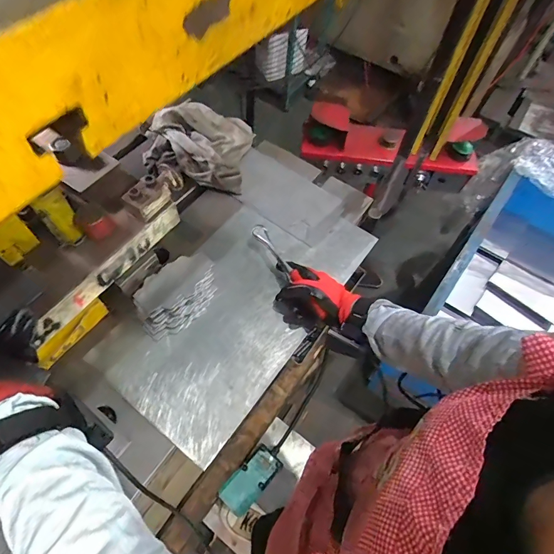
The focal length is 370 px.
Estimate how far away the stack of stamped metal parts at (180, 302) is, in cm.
62.1
